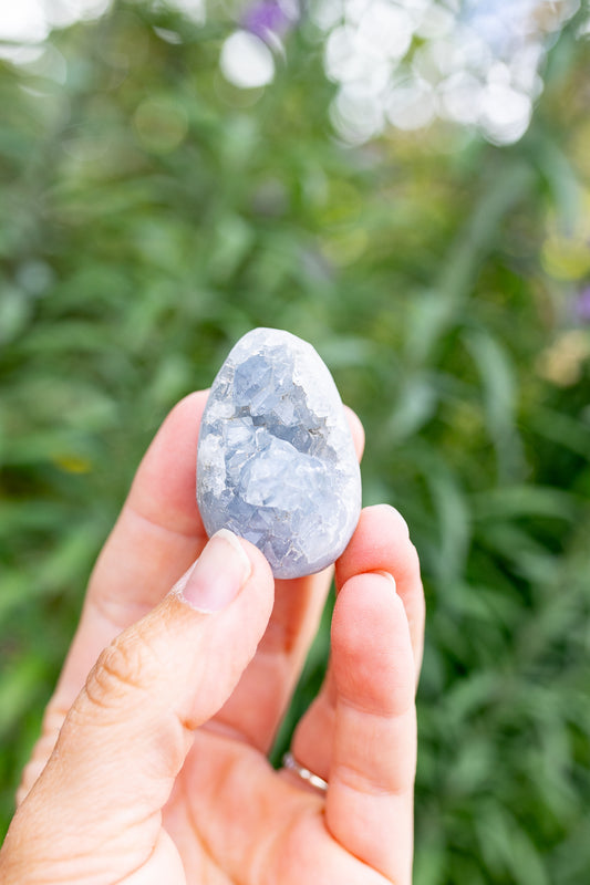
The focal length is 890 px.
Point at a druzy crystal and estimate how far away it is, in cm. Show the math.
Location: (279, 455)
Opposite edges: (257, 329), (299, 576)
Size in the image = √((299 - 257)² + (576 - 329)²) = 251 px
Physical size ≈ 4.9 cm
Distance from the camera = focal length · physical size / size in the image = 890 · 4.9 / 251 = 17.4 cm
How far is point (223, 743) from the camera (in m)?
0.211
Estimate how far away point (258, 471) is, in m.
0.168
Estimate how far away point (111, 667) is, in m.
0.149
